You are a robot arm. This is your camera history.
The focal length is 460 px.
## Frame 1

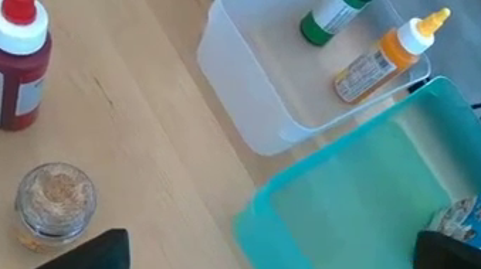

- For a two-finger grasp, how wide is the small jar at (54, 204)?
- Approximately 40 mm.
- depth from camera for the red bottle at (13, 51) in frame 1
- Approximately 225 mm.
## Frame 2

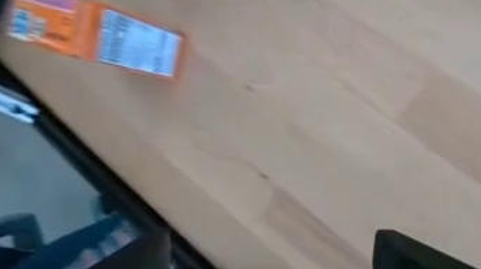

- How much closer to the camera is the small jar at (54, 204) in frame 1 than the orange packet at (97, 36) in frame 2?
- 81 mm.
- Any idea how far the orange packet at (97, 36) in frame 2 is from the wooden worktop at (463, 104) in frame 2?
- Approximately 255 mm.
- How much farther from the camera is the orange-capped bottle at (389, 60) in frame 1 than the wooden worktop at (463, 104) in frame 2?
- 75 mm.
